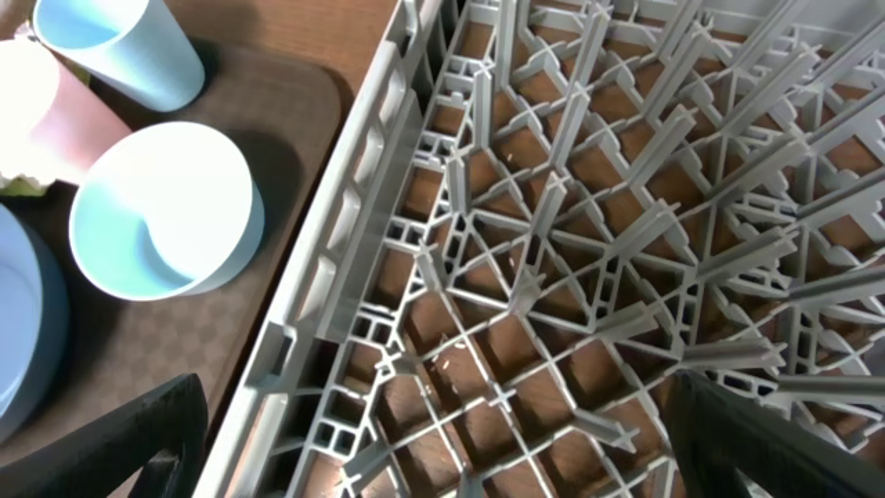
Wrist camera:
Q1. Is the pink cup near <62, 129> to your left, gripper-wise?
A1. yes

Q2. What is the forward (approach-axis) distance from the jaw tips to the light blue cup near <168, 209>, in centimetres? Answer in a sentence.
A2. Only counting the approach direction, the light blue cup near <168, 209> is forward of the fingertip plane by 23.7 cm.

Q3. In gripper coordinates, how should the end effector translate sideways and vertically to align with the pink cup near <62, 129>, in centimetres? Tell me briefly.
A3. Move 23.5 cm left and 2.3 cm up.

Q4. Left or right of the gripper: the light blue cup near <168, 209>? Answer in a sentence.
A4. To line up with the light blue cup near <168, 209>, the gripper must shift left.

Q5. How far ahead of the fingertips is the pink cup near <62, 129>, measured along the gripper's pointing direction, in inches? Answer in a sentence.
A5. The forward distance from the fingertips along the gripper's pointing direction to the pink cup near <62, 129> is 8.2 in.

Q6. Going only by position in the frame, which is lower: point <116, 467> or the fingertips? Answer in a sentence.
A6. Point <116, 467> is lower in the frame.

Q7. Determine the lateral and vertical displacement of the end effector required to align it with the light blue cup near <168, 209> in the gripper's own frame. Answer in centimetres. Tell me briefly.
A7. It's 20.0 cm left and 4.0 cm down.

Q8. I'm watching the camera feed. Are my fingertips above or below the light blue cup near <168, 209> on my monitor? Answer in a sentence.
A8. In the camera image, the fingertips are below the light blue cup near <168, 209>.

